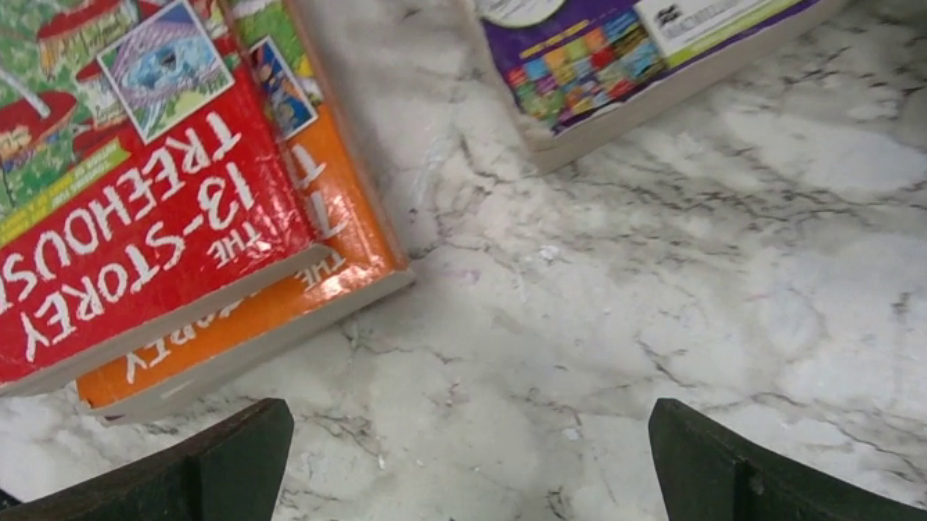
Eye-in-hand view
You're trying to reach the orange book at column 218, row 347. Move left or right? Left
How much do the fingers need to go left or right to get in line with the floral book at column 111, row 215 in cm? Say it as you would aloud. Thirteen centimetres left
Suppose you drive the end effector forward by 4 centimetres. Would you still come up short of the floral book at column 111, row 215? Yes
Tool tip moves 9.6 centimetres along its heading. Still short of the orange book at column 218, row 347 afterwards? No
